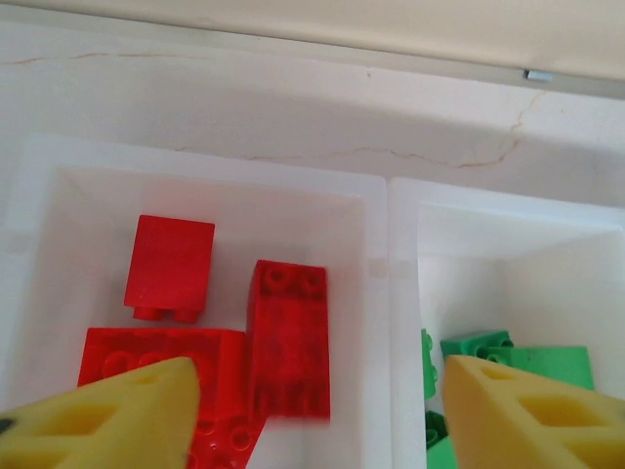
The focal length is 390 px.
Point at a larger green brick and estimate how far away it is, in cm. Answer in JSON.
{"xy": [562, 363], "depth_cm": 17.3}
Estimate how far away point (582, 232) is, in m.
0.17
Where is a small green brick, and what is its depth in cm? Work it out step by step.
Pixel: (474, 344)
Edges: (443, 352), (510, 339)
Span in pixels = √((510 - 443)² + (352 - 339)²) = 68 px
Actual span ≈ 3.5 cm
Distance = focal length · actual span / span in pixels = 390 · 3.5 / 68 = 20.1 cm
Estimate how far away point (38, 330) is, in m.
0.12
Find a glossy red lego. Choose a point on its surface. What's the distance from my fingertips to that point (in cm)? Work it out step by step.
Where the fingertips would meet: at (319, 377), depth ≈ 9.4 cm
Glossy red lego: at (170, 264), depth ≈ 15.9 cm
Forward = object depth - fingertip depth = 15.9 - 9.4 = 6.5 cm
Right of the fingertips ≈ -6.1 cm
Down from the fingertips ≈ -2.2 cm
Total distance = √(forward² + right² + down²) = √(6.5² + (-6.1)² + (-2.2)²) = 9.2 cm
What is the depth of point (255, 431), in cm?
15.9
